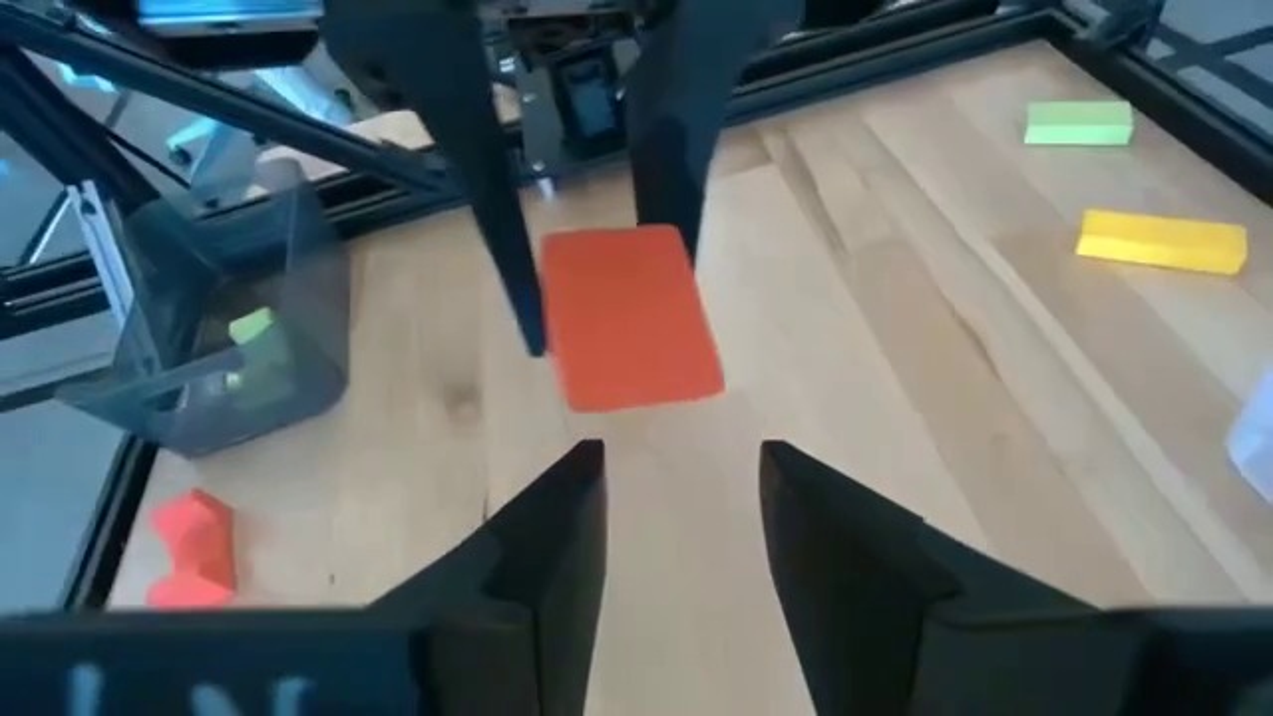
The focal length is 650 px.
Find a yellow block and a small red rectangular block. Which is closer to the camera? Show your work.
Yellow block: at (1124, 237), depth: about 36.2 cm
Small red rectangular block: at (629, 335), depth: about 12.3 cm
Compare the depths: 12.3 < 36.2
Closer to the camera: small red rectangular block
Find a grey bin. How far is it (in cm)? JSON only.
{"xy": [201, 388], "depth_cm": 37.4}
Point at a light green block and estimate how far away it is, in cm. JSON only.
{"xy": [1063, 122], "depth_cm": 42.9}
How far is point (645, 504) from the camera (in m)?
0.340
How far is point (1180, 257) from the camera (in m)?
0.354
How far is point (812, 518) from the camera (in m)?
0.089
